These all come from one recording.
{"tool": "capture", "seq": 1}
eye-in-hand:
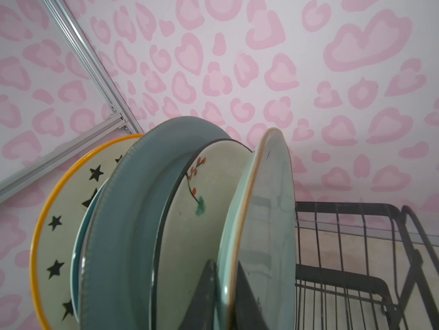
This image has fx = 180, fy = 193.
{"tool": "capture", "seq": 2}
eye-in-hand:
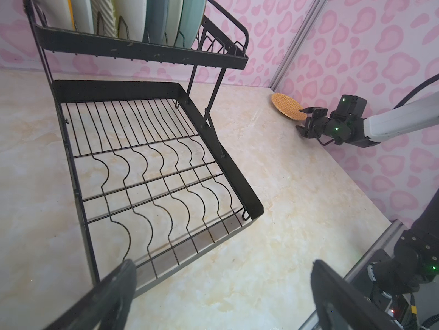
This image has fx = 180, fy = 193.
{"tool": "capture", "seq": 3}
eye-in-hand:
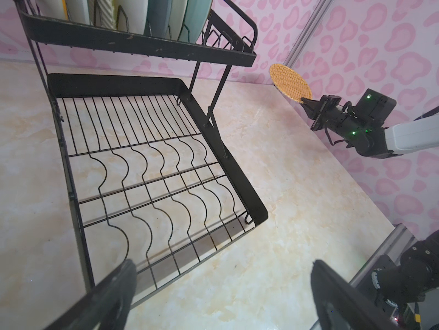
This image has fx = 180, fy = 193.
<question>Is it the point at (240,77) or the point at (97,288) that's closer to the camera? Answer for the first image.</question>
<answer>point at (97,288)</answer>
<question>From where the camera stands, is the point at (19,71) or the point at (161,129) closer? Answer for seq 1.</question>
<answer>point at (161,129)</answer>
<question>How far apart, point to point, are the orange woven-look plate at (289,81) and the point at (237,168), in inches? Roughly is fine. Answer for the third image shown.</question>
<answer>17</answer>
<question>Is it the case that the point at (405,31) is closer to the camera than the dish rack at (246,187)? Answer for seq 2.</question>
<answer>no</answer>
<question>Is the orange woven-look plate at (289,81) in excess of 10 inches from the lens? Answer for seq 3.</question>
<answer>yes</answer>
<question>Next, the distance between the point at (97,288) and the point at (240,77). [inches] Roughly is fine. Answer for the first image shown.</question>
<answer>15</answer>
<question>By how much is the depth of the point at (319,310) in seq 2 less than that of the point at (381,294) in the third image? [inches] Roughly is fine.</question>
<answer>12</answer>
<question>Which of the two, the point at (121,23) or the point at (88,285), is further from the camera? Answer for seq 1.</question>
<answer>point at (121,23)</answer>
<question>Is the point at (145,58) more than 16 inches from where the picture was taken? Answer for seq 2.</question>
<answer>no</answer>
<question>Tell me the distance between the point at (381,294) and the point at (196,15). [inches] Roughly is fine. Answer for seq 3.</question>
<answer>23</answer>
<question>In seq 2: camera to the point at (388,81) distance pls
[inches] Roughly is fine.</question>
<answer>24</answer>
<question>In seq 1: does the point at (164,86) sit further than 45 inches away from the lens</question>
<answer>no</answer>
